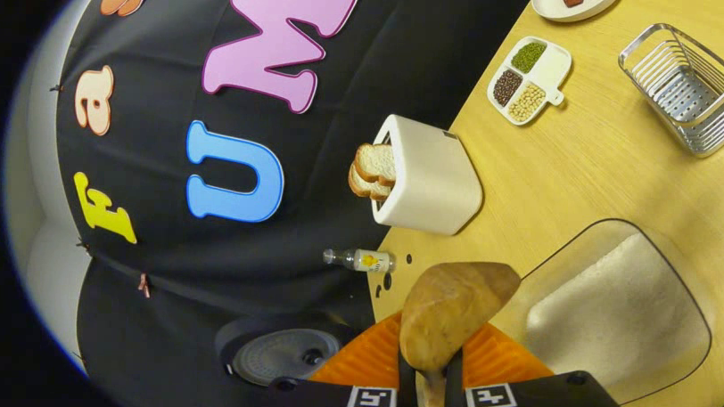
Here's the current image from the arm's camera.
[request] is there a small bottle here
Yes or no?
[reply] yes
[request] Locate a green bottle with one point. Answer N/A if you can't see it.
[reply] N/A
